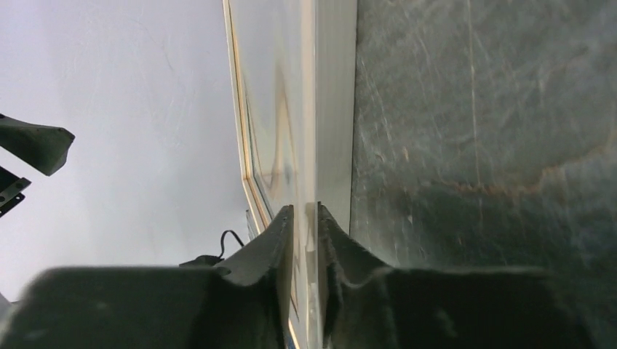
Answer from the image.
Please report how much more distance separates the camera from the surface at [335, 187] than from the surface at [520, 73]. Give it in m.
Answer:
roughly 0.094 metres
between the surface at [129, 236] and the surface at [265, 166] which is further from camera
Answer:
the surface at [129, 236]
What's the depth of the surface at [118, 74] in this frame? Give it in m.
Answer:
roughly 0.759 metres
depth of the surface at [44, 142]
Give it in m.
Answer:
roughly 0.290 metres
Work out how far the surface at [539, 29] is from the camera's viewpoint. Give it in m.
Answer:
roughly 0.063 metres
